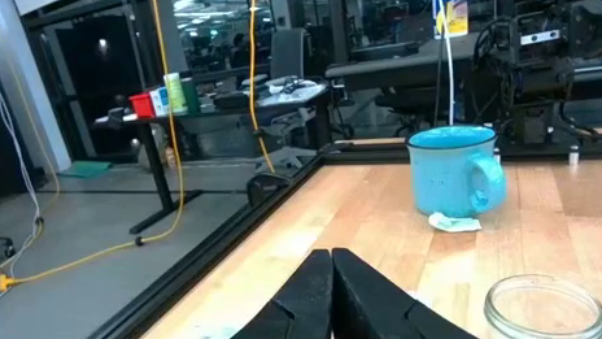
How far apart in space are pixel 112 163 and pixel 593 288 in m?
4.634

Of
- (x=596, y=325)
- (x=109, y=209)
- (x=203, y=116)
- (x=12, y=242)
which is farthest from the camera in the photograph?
(x=109, y=209)

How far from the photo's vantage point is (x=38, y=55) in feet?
13.694

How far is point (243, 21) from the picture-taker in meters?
3.738

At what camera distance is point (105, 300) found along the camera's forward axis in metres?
1.982

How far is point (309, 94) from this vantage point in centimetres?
211.3

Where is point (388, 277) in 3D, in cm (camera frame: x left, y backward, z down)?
(-9.0, -43.0, 11.1)

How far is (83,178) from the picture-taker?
14.061ft

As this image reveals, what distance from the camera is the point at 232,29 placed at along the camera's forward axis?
3.772 m

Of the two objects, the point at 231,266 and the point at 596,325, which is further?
the point at 231,266

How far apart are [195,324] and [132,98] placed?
209.7 cm

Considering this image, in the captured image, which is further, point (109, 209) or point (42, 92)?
point (42, 92)

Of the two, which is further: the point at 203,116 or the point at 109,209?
the point at 109,209

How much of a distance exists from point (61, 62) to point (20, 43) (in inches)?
15.82

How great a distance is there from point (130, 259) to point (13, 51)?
2902mm

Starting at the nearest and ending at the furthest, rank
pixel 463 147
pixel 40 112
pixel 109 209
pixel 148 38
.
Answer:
pixel 463 147
pixel 109 209
pixel 148 38
pixel 40 112

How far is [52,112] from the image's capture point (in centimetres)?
429.6

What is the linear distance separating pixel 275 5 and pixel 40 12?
232.9cm

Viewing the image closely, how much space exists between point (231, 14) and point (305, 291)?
13.008 feet

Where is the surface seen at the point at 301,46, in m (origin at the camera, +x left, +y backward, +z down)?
(-0.001, -3.119, -0.892)

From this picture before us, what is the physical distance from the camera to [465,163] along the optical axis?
19.49 inches

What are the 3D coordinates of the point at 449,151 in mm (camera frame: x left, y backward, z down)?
(-172, -496, -21)

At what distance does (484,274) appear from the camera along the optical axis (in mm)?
409
